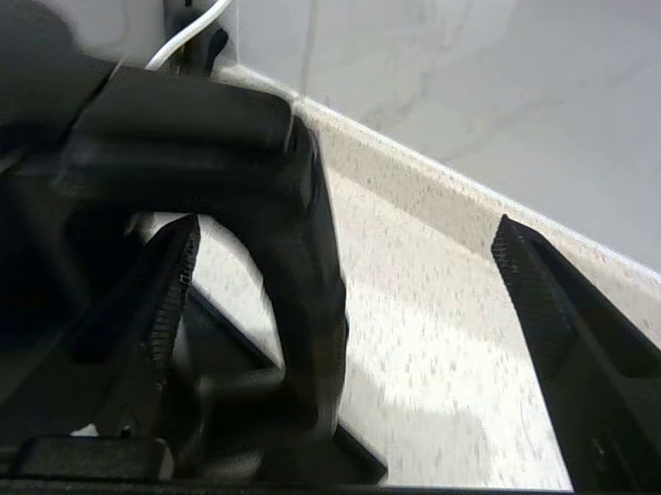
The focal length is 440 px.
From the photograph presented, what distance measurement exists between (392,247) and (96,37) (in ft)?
0.989

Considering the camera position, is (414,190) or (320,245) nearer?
(320,245)

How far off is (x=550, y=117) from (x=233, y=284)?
0.764 feet

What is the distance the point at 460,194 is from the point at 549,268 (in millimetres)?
250

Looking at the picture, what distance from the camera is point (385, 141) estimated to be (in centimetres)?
38.3

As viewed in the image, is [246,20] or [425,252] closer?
[425,252]

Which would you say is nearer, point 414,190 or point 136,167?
point 136,167

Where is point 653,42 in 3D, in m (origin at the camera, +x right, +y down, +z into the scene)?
(0.160, -0.102, 0.224)

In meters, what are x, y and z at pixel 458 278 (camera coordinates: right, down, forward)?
(0.094, 0.024, 0.329)

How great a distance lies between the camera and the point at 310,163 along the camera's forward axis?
99mm

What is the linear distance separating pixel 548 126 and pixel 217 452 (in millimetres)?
269

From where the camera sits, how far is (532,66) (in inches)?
10.88

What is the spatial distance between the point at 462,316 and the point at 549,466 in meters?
0.100

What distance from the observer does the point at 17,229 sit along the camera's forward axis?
7.4 cm

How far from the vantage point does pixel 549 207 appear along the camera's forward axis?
0.310 m

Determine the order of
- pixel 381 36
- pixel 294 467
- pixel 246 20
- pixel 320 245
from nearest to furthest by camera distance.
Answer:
pixel 320 245, pixel 294 467, pixel 381 36, pixel 246 20

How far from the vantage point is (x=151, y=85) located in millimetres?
92

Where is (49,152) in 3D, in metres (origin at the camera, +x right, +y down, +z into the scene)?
(-0.049, -0.017, 0.075)

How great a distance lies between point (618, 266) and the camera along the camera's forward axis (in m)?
0.282

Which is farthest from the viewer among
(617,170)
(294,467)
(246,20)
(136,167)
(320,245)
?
(246,20)

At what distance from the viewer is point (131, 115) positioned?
0.275 feet

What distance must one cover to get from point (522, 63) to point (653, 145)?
0.088m

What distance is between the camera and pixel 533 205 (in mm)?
320
